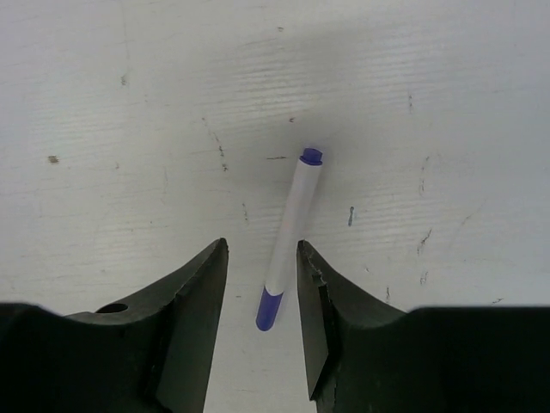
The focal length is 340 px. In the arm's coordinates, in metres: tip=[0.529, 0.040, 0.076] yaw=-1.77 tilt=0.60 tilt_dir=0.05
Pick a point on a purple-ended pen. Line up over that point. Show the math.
Purple-ended pen: pixel (291, 225)
Going straight down, the gripper lands at: (280, 211)
Error right in the image ≈ 0.007 m
Error up in the image ≈ -0.008 m
Image right, in the arm's axes = (cos(yaw), sin(yaw)) = (cos(-1.77), sin(-1.77)) = (-0.198, -0.980)
Image up, in the arm's axes = (-sin(yaw), cos(yaw)) = (0.980, -0.198)
Move = error right × image right + error up × image up = 0.007 × (-0.198, -0.980) + (-0.008) × (0.980, -0.198) = (-0.009, -0.005) m
Goal = tip + move = (0.529, 0.040) + (-0.009, -0.005) = (0.520, 0.035) m
Length of the move = √((-0.009)² + (-0.005)²) = 0.010 m
Lined up already (within 0.02 m)? 0.010 < 0.02, so yes
